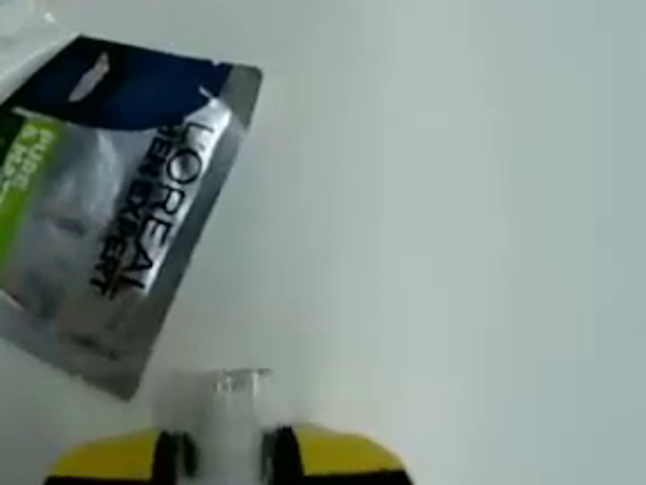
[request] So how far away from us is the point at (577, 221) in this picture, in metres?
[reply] Roughly 0.159 metres from the viewpoint.
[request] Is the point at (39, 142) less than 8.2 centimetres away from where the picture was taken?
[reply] Nope
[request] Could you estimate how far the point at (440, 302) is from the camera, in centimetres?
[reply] The depth is 14.6 centimetres.
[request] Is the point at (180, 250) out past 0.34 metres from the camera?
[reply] Nope
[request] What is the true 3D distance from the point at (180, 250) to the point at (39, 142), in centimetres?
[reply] I get 6.9 centimetres.
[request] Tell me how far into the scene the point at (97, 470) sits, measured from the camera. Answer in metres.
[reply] It's about 0.079 metres away.
